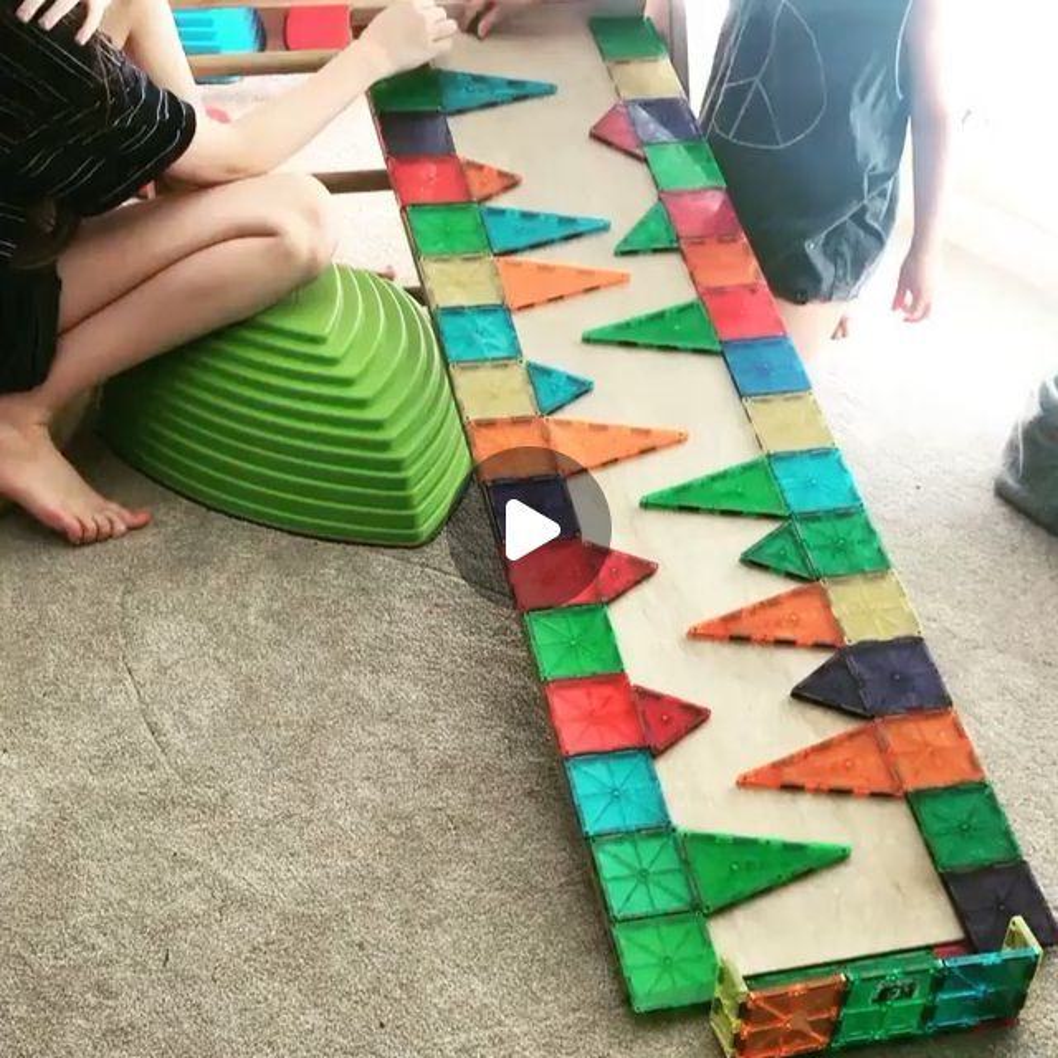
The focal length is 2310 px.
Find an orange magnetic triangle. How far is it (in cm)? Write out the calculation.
Position in the image: (832, 767)
Edge pixels: (739, 777), (888, 761)
Size in the image = sqrt((888 - 739)^2 + (777 - 761)^2) = 150 px
Physical size: about 12.1 cm
Depth = focal length * physical size / size in the image = 2310 * 12.1 / 150 = 186.3 cm
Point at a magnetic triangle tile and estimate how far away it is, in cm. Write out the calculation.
Position in the image: (749, 865)
Edge pixels: (690, 870), (848, 855)
Size in the image = sqrt((848 - 690)^2 + (870 - 855)^2) = 159 px
Physical size: about 12.5 cm
Depth = focal length * physical size / size in the image = 2310 * 12.5 / 159 = 181.6 cm
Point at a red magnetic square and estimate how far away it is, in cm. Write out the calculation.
Position in the image: (594, 714)
Edge pixels: (548, 701), (642, 731)
Size in the image = sqrt((642 - 548)^2 + (731 - 701)^2) = 99 px
Physical size: about 8.0 cm
Depth = focal length * physical size / size in the image = 2310 * 8.0 / 99 = 186.7 cm
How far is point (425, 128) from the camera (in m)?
2.232
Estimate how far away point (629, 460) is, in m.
2.026
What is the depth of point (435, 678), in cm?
209.8
